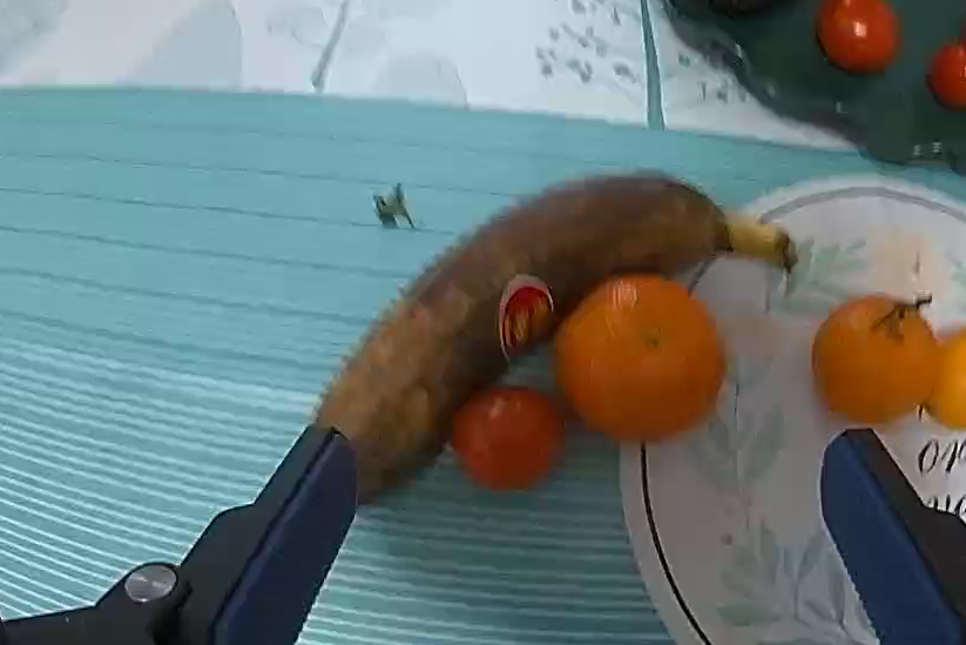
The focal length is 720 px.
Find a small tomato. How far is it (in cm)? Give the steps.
Location: (506, 436)
Opposite edges: (452, 426), (563, 448)
Size in the image = √((563 - 452)² + (448 - 426)²) = 113 px
Real size ≈ 3.0 cm
Depth = focal length · real size / size in the image = 720 · 3.0 / 113 = 19.1 cm
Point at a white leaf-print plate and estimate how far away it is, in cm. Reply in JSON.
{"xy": [821, 606], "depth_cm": 18.6}
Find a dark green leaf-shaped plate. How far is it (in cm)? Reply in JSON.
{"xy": [914, 125], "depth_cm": 26.8}
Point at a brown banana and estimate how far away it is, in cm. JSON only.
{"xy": [515, 295], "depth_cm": 19.0}
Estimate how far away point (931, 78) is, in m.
0.276
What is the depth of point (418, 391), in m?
0.176
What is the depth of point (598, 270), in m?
0.200
